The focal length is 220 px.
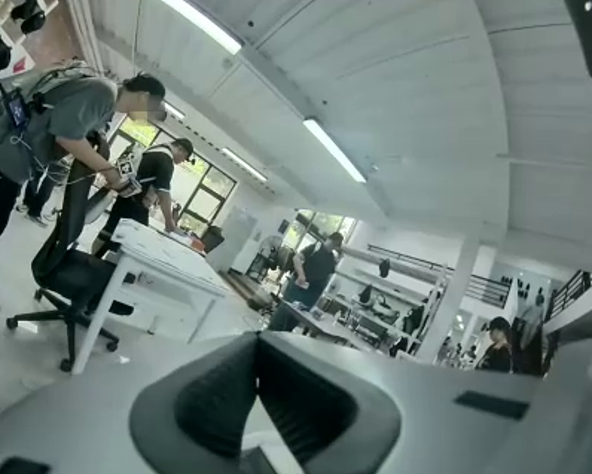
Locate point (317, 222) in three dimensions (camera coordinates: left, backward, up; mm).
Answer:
(-494, -5120, 334)

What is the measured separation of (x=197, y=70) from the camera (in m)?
2.503

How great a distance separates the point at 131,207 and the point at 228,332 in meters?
1.816

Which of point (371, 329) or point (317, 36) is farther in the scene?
point (371, 329)

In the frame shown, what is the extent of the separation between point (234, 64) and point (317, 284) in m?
2.956

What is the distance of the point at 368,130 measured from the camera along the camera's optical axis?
2498 mm

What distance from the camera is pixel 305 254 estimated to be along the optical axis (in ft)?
9.507

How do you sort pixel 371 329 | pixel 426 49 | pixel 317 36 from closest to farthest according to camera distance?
pixel 426 49
pixel 317 36
pixel 371 329

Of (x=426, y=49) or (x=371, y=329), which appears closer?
(x=426, y=49)

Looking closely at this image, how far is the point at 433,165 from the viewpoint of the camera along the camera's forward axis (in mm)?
2505

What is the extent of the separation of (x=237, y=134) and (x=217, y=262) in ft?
9.147

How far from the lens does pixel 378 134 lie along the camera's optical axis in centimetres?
248.4

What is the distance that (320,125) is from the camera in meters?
2.254

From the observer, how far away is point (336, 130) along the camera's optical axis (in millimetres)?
2744

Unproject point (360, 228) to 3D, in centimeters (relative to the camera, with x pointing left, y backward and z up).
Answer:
(-160.5, -557.8, 20.9)

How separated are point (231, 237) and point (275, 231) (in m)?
1.082

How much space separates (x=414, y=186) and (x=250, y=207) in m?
3.297

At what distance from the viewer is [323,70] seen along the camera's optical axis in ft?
6.279

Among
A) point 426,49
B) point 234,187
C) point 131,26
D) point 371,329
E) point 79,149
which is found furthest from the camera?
point 234,187

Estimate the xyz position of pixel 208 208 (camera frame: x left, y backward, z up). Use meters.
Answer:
(1.858, -4.514, 0.602)

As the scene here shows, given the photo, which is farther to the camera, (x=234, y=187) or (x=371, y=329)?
(x=234, y=187)

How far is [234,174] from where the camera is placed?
462.7cm

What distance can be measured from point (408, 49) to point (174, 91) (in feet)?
11.258
